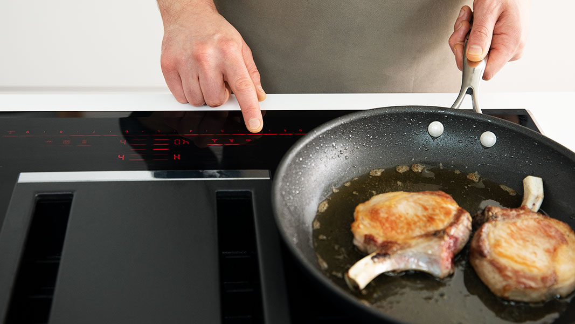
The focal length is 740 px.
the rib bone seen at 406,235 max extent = 10.6 cm
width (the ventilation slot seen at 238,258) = 3.1 cm
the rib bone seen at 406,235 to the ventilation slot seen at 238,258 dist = 14.2 cm
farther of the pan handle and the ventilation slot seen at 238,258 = The pan handle
